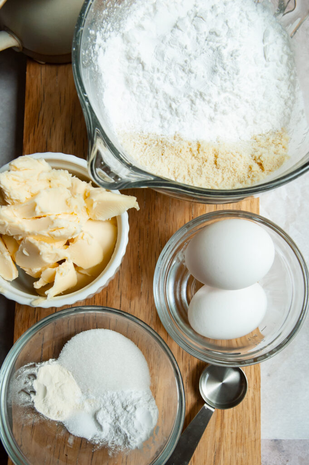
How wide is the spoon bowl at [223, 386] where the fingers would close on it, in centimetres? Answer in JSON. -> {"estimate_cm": 3.2}
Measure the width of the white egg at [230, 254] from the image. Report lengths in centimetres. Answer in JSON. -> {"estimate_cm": 4.2}
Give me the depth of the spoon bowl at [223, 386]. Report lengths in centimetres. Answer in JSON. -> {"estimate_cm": 40.4}
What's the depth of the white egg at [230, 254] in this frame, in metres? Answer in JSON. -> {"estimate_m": 0.353}
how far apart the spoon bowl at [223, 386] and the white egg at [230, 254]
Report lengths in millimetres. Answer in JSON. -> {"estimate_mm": 105}
